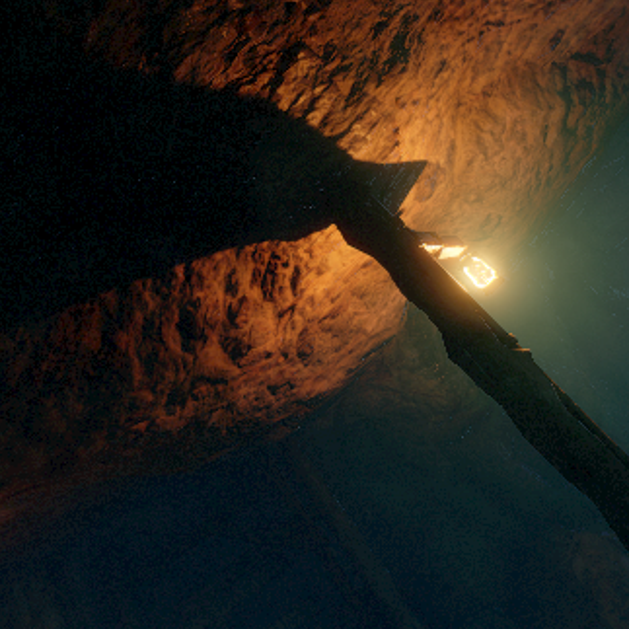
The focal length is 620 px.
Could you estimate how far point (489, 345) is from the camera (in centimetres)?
477

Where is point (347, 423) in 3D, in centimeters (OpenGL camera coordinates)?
(46, -174, -1117)

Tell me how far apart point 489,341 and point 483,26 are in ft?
10.5

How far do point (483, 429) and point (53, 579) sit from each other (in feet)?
24.3

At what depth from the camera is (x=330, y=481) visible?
36.5ft

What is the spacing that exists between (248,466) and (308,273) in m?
4.73

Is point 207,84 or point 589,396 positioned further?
point 589,396

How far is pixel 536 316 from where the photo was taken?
13.0 m

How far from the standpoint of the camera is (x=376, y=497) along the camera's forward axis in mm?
11513

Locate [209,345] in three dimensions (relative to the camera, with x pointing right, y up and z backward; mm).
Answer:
(-1040, -263, -6003)

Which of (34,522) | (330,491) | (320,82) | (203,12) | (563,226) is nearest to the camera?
(203,12)

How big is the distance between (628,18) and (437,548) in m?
8.16

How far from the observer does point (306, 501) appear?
11346mm

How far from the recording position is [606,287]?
48.9 ft

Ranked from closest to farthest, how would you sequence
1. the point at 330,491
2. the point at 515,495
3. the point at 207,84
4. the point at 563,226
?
the point at 207,84 < the point at 330,491 < the point at 515,495 < the point at 563,226

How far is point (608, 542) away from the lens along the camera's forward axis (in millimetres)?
9615

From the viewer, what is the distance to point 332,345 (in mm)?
8254

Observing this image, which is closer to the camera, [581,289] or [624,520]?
[624,520]

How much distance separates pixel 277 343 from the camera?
23.3ft

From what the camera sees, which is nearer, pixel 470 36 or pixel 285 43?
pixel 285 43

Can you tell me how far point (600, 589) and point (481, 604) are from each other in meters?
1.70

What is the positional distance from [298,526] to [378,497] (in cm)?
190

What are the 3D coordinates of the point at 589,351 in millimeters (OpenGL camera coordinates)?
(5616, -604, -14382)
